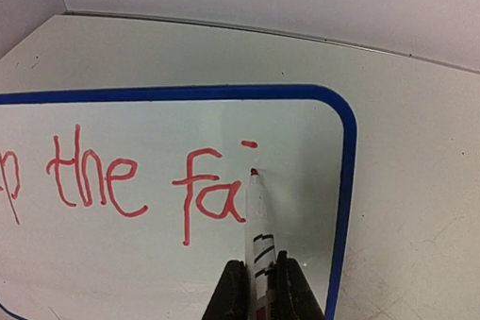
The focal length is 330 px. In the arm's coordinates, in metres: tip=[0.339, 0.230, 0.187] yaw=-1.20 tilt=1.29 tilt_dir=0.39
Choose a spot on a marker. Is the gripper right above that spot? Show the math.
Marker: at (261, 255)
Where the gripper would land: (266, 274)
Error right in the image ≈ -0.001 m
Error up in the image ≈ 0.003 m
Image right, in the arm's axes = (cos(yaw), sin(yaw)) = (cos(-1.20), sin(-1.20)) = (0.362, -0.932)
Image up, in the arm's axes = (-sin(yaw), cos(yaw)) = (0.932, 0.362)
Move = error right · image right + error up · image up = -0.001 · (0.362, -0.932) + 0.003 · (0.932, 0.362) = (0.002, 0.002) m
Goal = tip + move = (0.339, 0.230) + (0.002, 0.002) = (0.341, 0.232) m
Length of the move = √(0.002² + 0.002²) = 0.003 m
Lined up (within 0.02 m)? 0.003 < 0.02, so yes
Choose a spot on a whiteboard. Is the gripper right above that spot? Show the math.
Whiteboard: at (104, 203)
Where the gripper would land: (266, 274)
Error right in the image ≈ -0.087 m
Error up in the image ≈ 0.048 m
Image right, in the arm's axes = (cos(yaw), sin(yaw)) = (cos(-1.20), sin(-1.20)) = (0.362, -0.932)
Image up, in the arm's axes = (-sin(yaw), cos(yaw)) = (0.932, 0.362)
Move = error right · image right + error up · image up = -0.087 · (0.362, -0.932) + 0.048 · (0.932, 0.362) = (0.013, 0.098) m
Goal = tip + move = (0.339, 0.230) + (0.013, 0.098) = (0.352, 0.328) m
Length of the move = √(0.013² + 0.098²) = 0.099 m
Lined up (within 0.02 m)? 0.099 ≥ 0.02, so no
